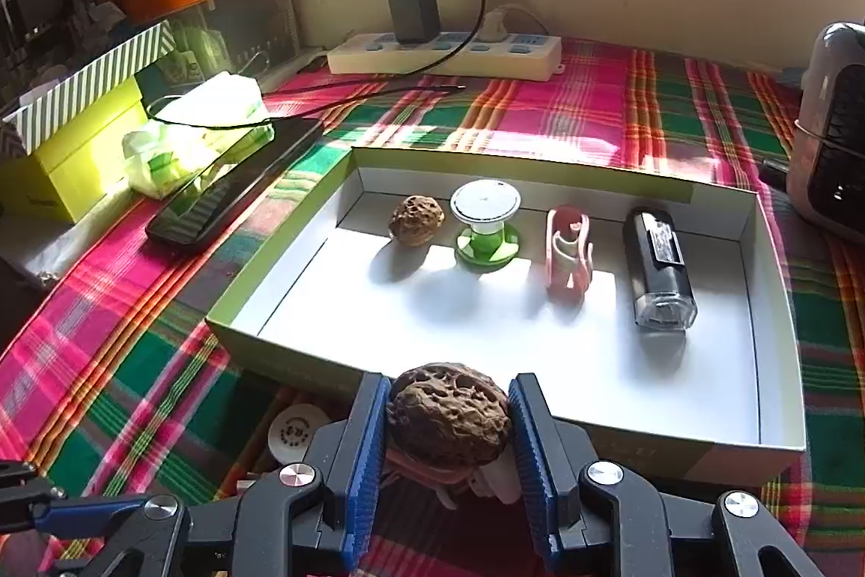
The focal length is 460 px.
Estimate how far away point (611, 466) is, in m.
0.079
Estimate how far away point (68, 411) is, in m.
0.196
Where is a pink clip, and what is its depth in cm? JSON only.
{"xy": [570, 252], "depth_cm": 21.8}
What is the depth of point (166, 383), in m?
0.207
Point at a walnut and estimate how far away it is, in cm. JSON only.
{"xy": [445, 415], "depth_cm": 9.9}
